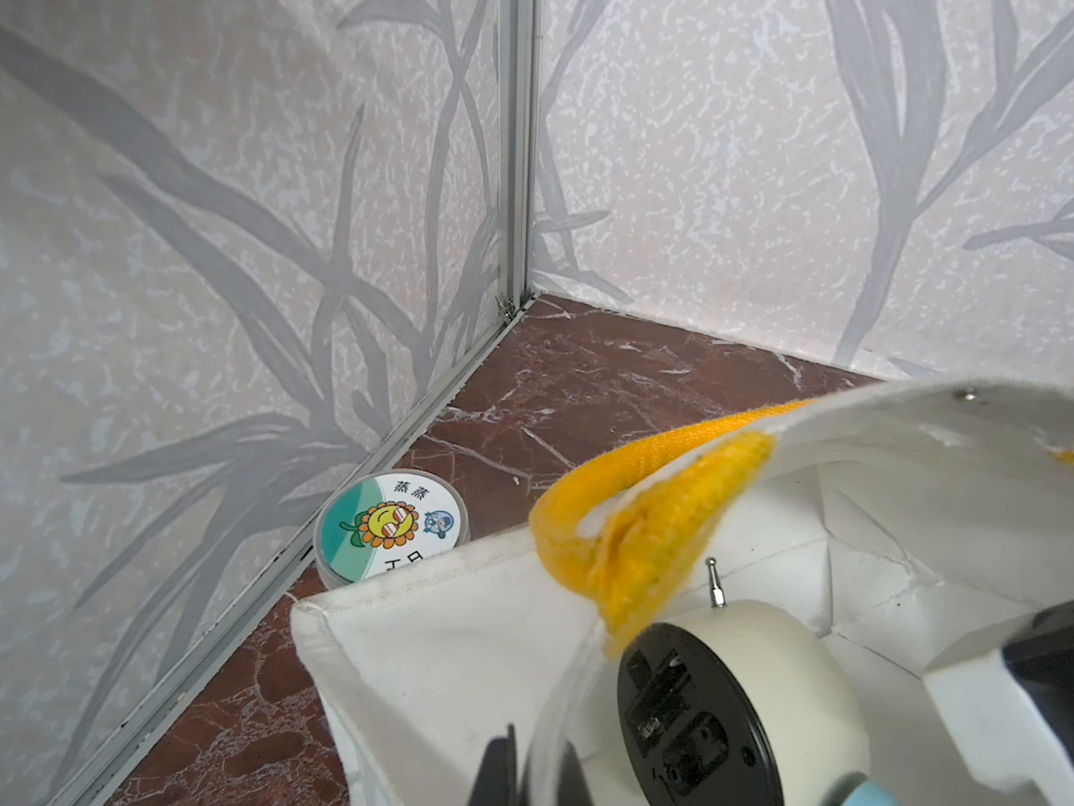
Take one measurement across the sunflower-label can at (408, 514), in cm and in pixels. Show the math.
Real span ≈ 7.9 cm
Opposite edges: (316, 543), (461, 499)
Apparent span = √((461 - 316)² + (543 - 499)²) = 152 px
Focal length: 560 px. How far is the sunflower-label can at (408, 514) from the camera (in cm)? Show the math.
Distance from the camera = focal length × real span / apparent span = 560 × 7.9 / 152 = 29.1 cm
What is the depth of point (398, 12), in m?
0.417
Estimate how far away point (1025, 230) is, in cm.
50.1
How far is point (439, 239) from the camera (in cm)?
55.5
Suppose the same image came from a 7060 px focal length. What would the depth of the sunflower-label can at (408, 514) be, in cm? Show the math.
Distance from the camera = focal length × real span / apparent span = 7060 × 7.9 / 152 = 366.9 cm
